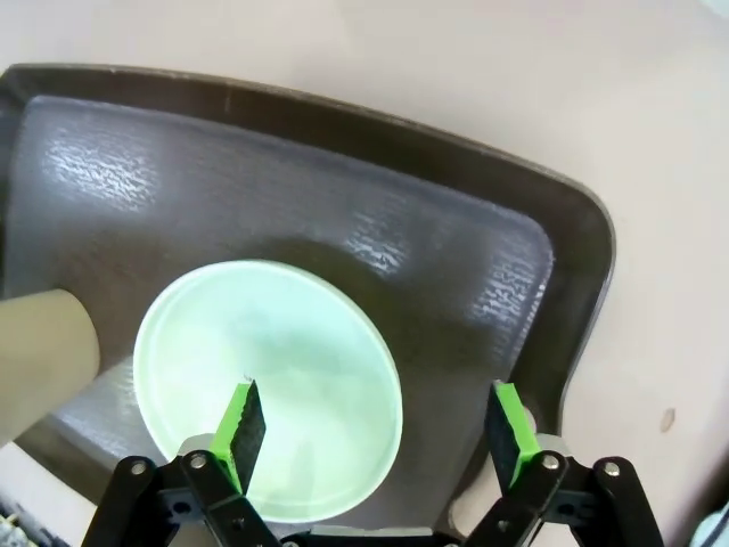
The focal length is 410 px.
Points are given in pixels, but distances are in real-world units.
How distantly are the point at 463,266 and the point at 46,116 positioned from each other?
0.918ft

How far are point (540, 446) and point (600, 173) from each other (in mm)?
134

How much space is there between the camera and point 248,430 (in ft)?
0.396

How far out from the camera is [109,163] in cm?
19.9

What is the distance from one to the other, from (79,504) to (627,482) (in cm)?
40.8

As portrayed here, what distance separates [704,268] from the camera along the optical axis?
170 millimetres

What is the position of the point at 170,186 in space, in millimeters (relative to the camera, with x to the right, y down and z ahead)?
(-105, -51, 197)

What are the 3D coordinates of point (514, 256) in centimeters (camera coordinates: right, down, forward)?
(6.6, -1.2, 18.1)

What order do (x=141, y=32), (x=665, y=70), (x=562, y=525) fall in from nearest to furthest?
(x=665, y=70) < (x=141, y=32) < (x=562, y=525)

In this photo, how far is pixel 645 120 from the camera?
0.162 m

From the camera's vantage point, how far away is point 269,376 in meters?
0.178

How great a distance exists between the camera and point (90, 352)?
0.214 m

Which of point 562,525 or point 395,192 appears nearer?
point 395,192

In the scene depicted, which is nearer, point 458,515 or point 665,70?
point 665,70

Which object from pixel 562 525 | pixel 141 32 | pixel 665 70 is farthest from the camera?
pixel 562 525

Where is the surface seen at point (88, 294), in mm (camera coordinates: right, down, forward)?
(-176, 8, 217)

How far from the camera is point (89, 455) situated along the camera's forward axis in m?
0.246

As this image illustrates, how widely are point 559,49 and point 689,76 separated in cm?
8.0

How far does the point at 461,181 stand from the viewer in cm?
17.2

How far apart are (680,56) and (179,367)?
0.973ft

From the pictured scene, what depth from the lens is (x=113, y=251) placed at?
0.209 metres

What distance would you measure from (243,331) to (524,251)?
0.426ft

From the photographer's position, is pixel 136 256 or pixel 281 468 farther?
pixel 136 256
